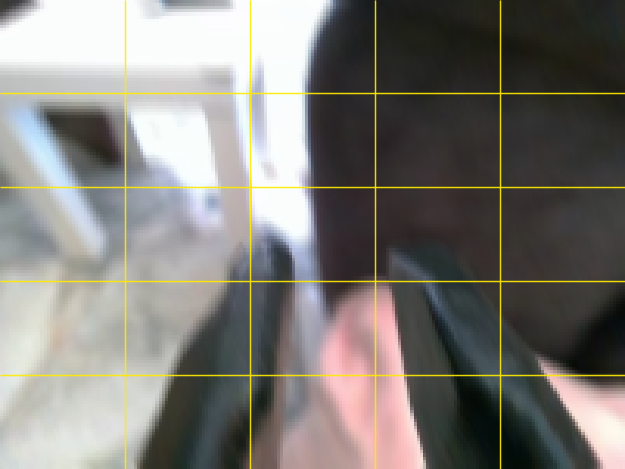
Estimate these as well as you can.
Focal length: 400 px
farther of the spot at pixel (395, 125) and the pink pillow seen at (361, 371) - The pink pillow seen at (361, 371).
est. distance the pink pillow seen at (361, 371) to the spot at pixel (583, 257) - 14.6 centimetres.
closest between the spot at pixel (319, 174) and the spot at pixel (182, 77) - The spot at pixel (319, 174).
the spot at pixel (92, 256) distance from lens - 67.8 centimetres.
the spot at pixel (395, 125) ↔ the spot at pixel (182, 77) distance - 30.8 centimetres.
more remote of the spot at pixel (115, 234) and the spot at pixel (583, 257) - The spot at pixel (115, 234).
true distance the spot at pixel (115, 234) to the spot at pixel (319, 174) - 63.3 centimetres.
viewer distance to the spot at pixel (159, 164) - 89.1 centimetres.
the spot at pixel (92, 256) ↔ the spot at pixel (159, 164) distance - 29.0 centimetres.
